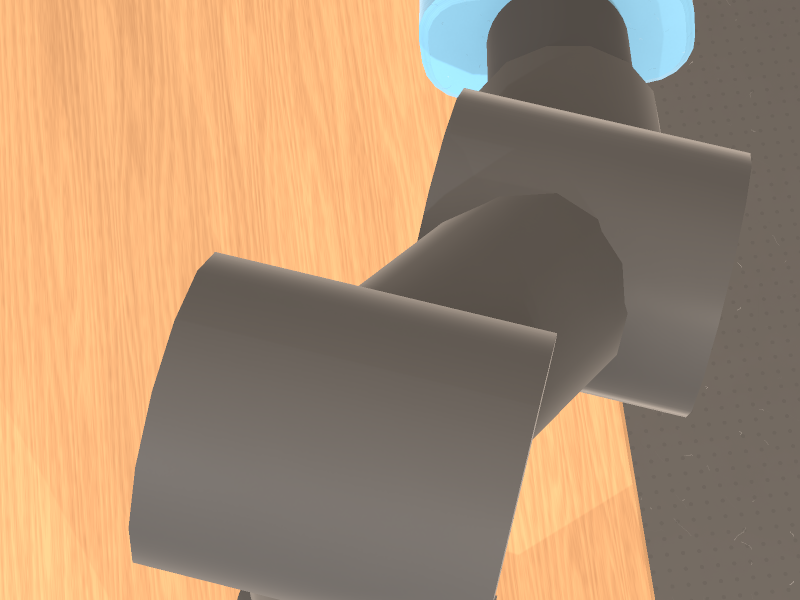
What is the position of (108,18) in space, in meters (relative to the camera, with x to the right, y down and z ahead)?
(-0.150, -0.145, 1.007)

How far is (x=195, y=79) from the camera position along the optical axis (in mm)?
994

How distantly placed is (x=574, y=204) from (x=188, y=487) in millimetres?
160

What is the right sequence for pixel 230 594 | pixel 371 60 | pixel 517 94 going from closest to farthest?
pixel 517 94
pixel 230 594
pixel 371 60

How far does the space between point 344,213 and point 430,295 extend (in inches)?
17.97

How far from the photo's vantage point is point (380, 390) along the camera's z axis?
1.537ft

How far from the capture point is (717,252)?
56.5 centimetres

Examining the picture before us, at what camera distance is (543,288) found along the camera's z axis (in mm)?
537

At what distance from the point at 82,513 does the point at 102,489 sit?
14mm

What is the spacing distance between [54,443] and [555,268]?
436mm

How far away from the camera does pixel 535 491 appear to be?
914mm

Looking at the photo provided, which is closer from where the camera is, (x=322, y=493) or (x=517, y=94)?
(x=322, y=493)

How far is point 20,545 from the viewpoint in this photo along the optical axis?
903mm

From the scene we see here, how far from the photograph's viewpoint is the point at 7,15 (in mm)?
1007

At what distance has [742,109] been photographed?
2.038 meters

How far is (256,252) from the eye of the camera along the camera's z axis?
37.75 inches

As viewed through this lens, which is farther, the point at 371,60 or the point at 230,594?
the point at 371,60

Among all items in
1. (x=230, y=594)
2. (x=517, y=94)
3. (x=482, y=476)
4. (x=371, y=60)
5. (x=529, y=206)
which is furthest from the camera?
(x=371, y=60)

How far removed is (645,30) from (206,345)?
287mm

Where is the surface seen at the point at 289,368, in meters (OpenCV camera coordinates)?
(-0.026, 0.016, 0.470)

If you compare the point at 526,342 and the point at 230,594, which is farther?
the point at 230,594

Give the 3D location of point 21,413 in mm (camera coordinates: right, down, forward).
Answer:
(-179, 54, 927)

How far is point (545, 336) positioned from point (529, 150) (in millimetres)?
99
